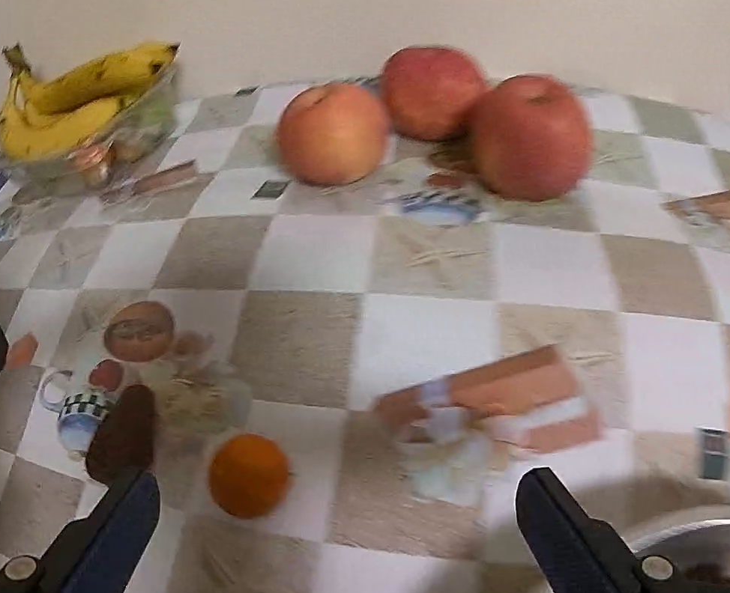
Is point [555, 315] farther from the camera than point [41, 345], or is it the other way around? Reply in plain English. -> Point [41, 345] is more distant.
Is point [230, 514] or point [178, 350] the nearer one? Reply in plain English. -> It looks like point [230, 514] is nearer.
what is distance of point [315, 214] to the camera
[centimetres] Reply in plain English. -> Depth: 28.3 cm.
